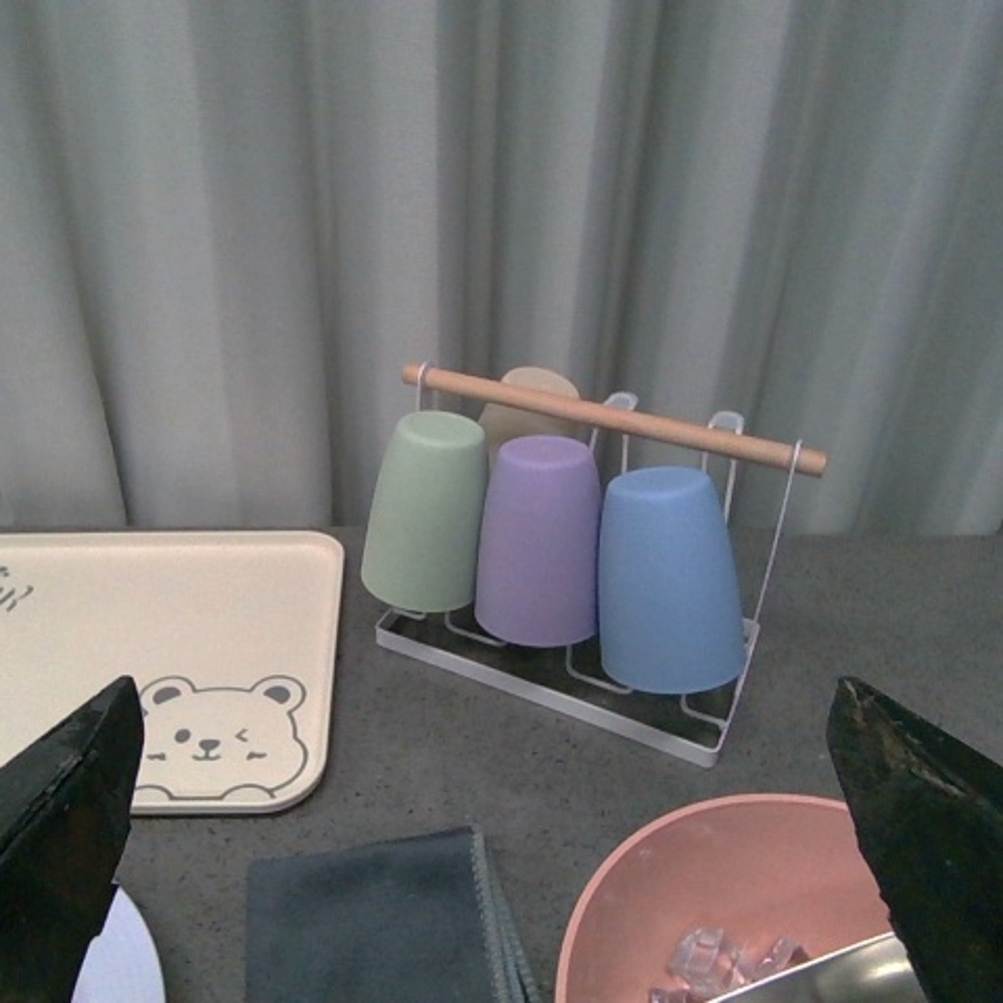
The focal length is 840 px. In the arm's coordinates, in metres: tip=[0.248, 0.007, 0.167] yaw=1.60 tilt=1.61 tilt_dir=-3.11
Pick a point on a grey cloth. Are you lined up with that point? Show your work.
Grey cloth: at (398, 920)
Where the gripper would land if it went straight down: below the picture
Gap right in the picture ≈ -0.018 m
Gap up in the picture ≈ 0.170 m
Picture right, in the arm's axes = (cos(yaw), sin(yaw)) = (cos(1.60), sin(1.60)) = (-0.029, 1.000)
Picture up, in the arm's axes = (-sin(yaw), cos(yaw)) = (-1.000, -0.029)
Move = gap right × picture right + gap up × picture up = -0.018 × (-0.029, 1.000) + 0.170 × (-1.000, -0.029) = (-0.169, -0.023) m
Goal = tip + move = (0.248, 0.007) + (-0.169, -0.023) = (0.079, -0.016) m
Distance to move = √((-0.169)² + (-0.023)²) = 0.171 m
Lined up (within 0.02 m)? 0.171 ≥ 0.02, so no
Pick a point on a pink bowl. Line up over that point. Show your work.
Pink bowl: at (765, 868)
Where the gripper would land if it went straight down: below the picture
Gap right in the picture ≈ 0.135 m
Gap up in the picture ≈ 0.154 m
Picture right, in the arm's axes = (cos(yaw), sin(yaw)) = (cos(1.60), sin(1.60)) = (-0.029, 1.000)
Picture up, in the arm's axes = (-sin(yaw), cos(yaw)) = (-1.000, -0.029)
Move = gap right × picture right + gap up × picture up = 0.135 × (-0.029, 1.000) + 0.154 × (-1.000, -0.029) = (-0.158, 0.131) m
Goal = tip + move = (0.248, 0.007) + (-0.158, 0.131) = (0.090, 0.138) m
Distance to move = √((-0.158)² + 0.131²) = 0.205 m
Already lined up (within 0.02 m)? 0.205 ≥ 0.02, so no
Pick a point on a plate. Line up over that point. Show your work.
Plate: at (120, 972)
Where the gripper would land if it went straight down: below the picture
Gap right in the picture ≈ -0.133 m
Gap up in the picture ≈ 0.135 m
Picture right, in the arm's axes = (cos(yaw), sin(yaw)) = (cos(1.60), sin(1.60)) = (-0.029, 1.000)
Picture up, in the arm's axes = (-sin(yaw), cos(yaw)) = (-1.000, -0.029)
Move = gap right × picture right + gap up × picture up = -0.133 × (-0.029, 1.000) + 0.135 × (-1.000, -0.029) = (-0.131, -0.137) m
Goal = tip + move = (0.248, 0.007) + (-0.131, -0.137) = (0.117, -0.130) m
Distance to move = √((-0.131)² + (-0.137)²) = 0.190 m
Already lined up (within 0.02 m)? 0.190 ≥ 0.02, so no
